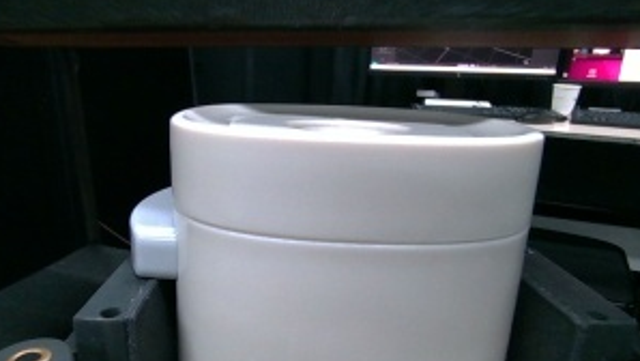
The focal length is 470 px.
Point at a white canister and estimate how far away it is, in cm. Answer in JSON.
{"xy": [351, 295], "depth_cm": 6.1}
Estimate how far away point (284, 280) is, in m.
0.062
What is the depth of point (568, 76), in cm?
148.0
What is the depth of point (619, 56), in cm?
139.2
